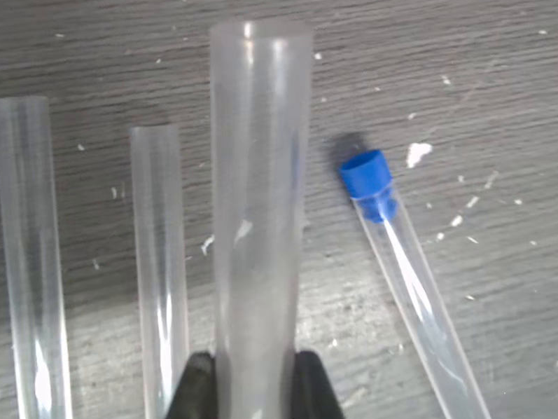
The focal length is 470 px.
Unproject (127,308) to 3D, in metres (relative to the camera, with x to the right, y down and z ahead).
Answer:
(-0.050, 0.029, 0.157)

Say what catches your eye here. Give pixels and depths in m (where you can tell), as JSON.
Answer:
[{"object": "blue stopper", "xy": [366, 177], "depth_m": 0.158}, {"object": "clear test tube", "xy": [259, 184]}]

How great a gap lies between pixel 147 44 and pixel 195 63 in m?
0.017

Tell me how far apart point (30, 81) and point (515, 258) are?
0.607 ft

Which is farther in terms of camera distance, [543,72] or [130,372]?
[543,72]

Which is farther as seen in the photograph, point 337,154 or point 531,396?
point 531,396

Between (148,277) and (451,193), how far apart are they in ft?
0.372

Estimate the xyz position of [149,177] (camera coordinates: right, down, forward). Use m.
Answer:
(-0.043, -0.010, 0.152)

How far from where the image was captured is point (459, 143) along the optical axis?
18.1 centimetres

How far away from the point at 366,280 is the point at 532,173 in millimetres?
77

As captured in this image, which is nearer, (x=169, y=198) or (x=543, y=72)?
(x=169, y=198)

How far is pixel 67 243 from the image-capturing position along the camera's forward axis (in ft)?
0.487

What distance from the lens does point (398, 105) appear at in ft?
0.566

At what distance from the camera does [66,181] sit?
145mm

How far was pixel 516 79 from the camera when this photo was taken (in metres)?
0.184

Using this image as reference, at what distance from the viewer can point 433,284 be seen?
18.7cm

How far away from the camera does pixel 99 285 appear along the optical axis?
0.503ft

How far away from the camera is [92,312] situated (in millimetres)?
154
